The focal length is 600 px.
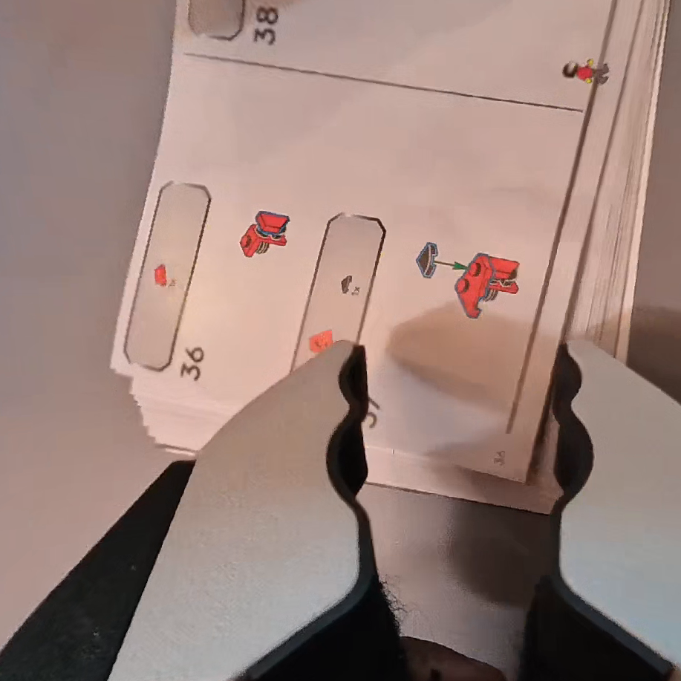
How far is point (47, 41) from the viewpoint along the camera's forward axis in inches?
8.42

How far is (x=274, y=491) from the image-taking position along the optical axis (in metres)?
0.089

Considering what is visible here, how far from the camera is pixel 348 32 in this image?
0.567 ft

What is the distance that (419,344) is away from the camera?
158 mm

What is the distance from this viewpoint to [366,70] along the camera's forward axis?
170 millimetres

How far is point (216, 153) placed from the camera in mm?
187

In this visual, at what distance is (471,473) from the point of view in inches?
5.87

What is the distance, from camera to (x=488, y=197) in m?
0.154

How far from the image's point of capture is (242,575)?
3.01 inches

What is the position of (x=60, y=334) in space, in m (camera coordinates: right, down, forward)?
(-0.082, 0.000, 0.204)
